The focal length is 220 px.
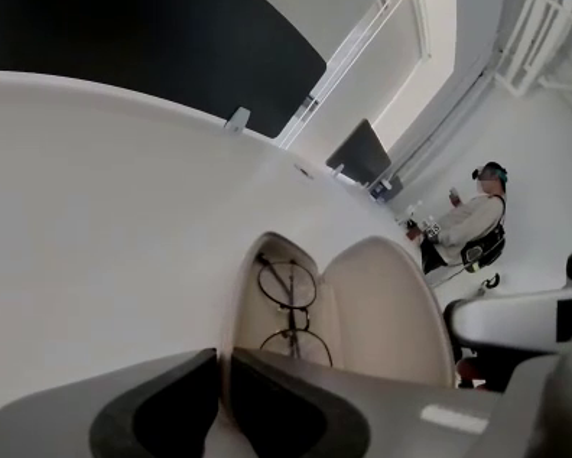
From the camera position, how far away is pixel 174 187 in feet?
0.651

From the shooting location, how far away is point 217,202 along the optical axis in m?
0.231

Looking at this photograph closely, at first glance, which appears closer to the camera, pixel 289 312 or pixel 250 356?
pixel 250 356

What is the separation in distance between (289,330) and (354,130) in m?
0.847

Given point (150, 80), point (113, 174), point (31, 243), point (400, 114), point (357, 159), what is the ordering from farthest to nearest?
1. point (400, 114)
2. point (357, 159)
3. point (150, 80)
4. point (113, 174)
5. point (31, 243)

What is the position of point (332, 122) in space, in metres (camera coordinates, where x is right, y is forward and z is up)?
(0.261, 1.121, 0.555)

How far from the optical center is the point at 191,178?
230 millimetres

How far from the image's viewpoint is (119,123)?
208 mm

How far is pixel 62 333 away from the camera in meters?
0.061

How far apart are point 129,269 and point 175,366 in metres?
0.073

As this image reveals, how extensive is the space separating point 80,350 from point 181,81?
0.406m

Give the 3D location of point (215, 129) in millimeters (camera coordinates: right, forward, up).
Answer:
(-132, 405, 204)

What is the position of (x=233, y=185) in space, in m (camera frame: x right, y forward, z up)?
(-0.069, 0.284, 0.059)

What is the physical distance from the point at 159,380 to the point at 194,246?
0.118 m

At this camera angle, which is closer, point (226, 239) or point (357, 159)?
point (226, 239)

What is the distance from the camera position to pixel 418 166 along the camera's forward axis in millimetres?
2534

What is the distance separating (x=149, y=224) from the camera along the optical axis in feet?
0.481

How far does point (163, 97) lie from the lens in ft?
1.011

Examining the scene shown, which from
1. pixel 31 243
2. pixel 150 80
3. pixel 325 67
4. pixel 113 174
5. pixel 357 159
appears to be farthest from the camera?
pixel 357 159

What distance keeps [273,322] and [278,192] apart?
0.840 feet

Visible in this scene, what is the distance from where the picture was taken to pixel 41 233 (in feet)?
0.257

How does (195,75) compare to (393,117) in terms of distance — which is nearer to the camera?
(195,75)

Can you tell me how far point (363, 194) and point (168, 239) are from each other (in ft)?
3.960
